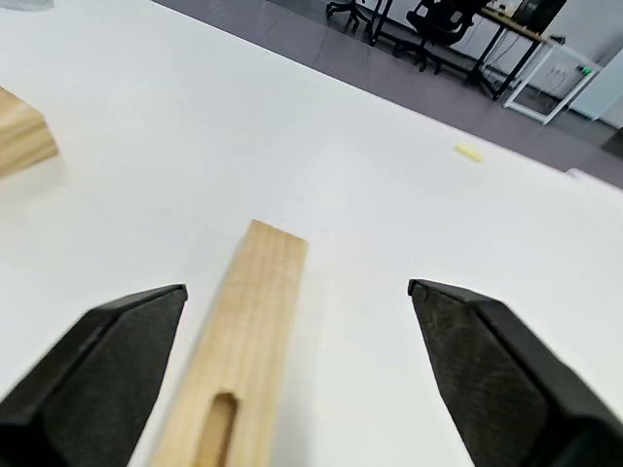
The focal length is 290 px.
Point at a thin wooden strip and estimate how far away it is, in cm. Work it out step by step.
Pixel: (238, 359)
Opposite edges: (200, 341), (281, 372)
Size in pixels = sqrt((281 - 200)**2 + (372 - 341)**2) = 87 px
Actual size ~ 3.4 cm
Distance = focal length * actual size / size in pixels = 290 * 3.4 / 87 = 11.3 cm
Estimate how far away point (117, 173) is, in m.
0.18
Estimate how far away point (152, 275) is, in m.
0.15
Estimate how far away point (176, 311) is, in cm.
9.4
